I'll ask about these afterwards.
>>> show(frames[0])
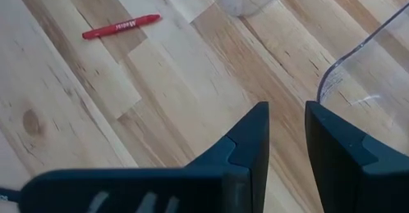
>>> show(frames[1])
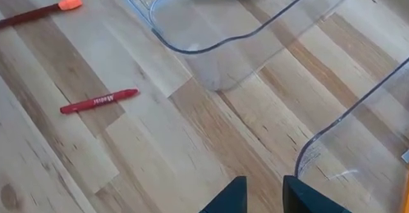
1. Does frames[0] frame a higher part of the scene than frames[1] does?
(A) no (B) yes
A
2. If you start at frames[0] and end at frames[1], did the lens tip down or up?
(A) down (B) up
B
